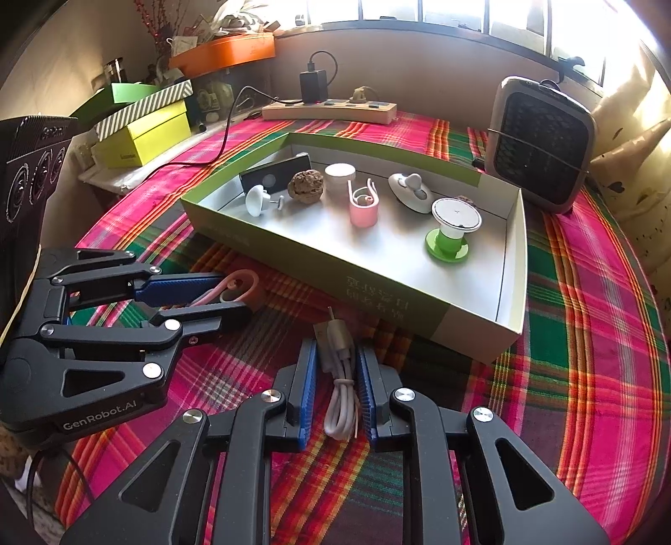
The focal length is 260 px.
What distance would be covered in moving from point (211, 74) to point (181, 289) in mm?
608

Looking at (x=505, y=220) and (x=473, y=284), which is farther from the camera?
(x=505, y=220)

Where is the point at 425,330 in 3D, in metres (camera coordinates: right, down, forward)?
(0.046, 0.024, 0.121)

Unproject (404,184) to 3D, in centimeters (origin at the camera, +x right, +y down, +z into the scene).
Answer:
(5.5, -7.5, 18.4)

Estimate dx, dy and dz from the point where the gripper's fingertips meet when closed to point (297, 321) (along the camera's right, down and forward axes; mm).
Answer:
(-21, -14, 13)

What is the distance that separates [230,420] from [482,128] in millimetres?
601

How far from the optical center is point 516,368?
11.2 centimetres

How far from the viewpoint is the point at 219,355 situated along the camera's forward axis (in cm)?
13.0

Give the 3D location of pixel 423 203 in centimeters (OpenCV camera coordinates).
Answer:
(6.8, -5.9, 18.1)

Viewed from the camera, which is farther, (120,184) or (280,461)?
(120,184)

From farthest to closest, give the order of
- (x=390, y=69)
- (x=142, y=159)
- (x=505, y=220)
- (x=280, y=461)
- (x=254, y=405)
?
(x=390, y=69), (x=142, y=159), (x=505, y=220), (x=280, y=461), (x=254, y=405)

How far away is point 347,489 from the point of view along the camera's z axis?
8.5 centimetres

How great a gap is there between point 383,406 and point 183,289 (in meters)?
0.12

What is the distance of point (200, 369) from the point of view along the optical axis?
0.12m

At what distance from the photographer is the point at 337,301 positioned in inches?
5.83

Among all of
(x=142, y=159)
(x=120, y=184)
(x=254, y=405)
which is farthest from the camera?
(x=142, y=159)

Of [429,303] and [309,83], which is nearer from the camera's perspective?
[429,303]

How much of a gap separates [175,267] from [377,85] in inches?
21.87

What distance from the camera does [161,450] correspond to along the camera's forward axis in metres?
0.05

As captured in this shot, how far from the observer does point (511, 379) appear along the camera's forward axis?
10.9 cm

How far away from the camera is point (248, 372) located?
0.12 m

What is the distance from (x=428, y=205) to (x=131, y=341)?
0.668 feet

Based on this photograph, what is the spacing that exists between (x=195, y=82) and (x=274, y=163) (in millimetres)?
541

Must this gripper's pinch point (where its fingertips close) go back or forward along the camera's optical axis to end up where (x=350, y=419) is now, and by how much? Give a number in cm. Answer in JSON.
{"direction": "back", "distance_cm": 2.8}

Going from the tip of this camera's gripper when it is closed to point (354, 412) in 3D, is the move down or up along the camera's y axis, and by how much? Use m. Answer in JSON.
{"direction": "down", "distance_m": 0.021}

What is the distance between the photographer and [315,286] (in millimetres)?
150

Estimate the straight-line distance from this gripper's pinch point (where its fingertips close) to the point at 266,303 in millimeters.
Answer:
52
